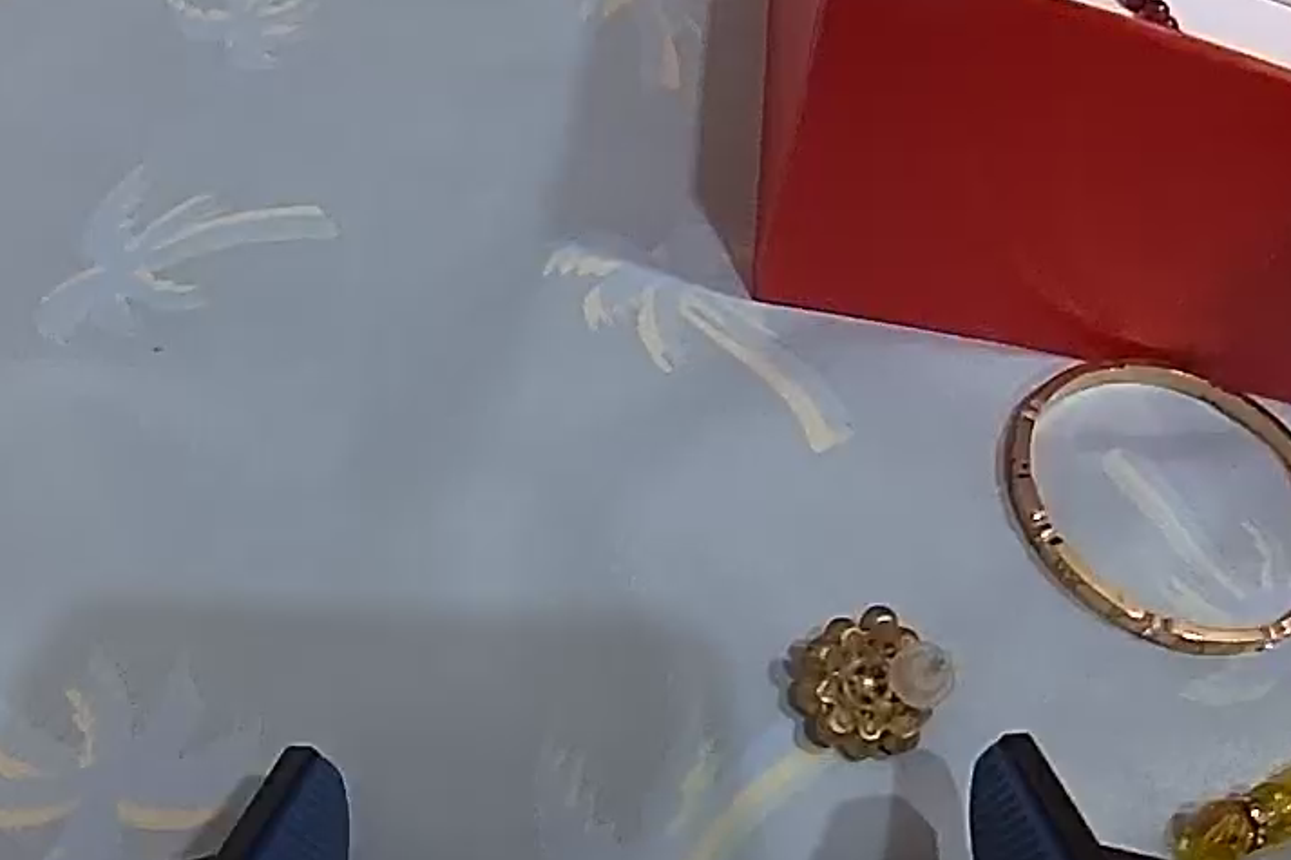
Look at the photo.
Query: Estimate how far the box at (1228, 227) lies from the light blue cloth at (17, 368) in the physical scene.
1: 5.0 centimeters 2: 9.7 centimeters 3: 2.6 centimeters 4: 18.9 centimeters
Result: 4
Query: What width must the gripper clear to close on the gold flower brooch?
1: 9.2 centimeters 2: 3.3 centimeters 3: 5.5 centimeters 4: 2.0 centimeters
Result: 4
